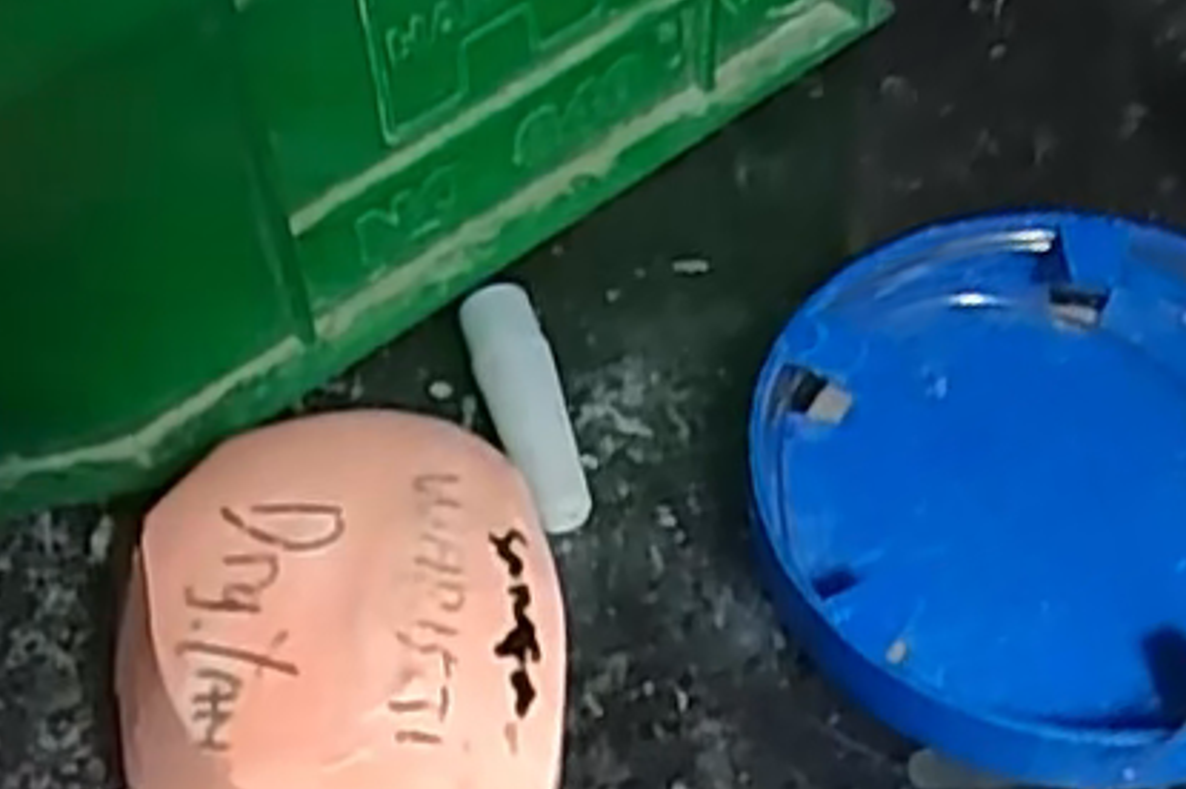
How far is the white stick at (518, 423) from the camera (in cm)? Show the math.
Edge pixels: (488, 285), (562, 537)
True size ≈ 3.6 cm
Size in pixels = √((562 − 488)² + (537 − 285)²) = 263 px
Focal length ≈ 1680 px
Depth = focal length × true size / size in pixels = 1680 × 3.6 / 263 = 23.0 cm
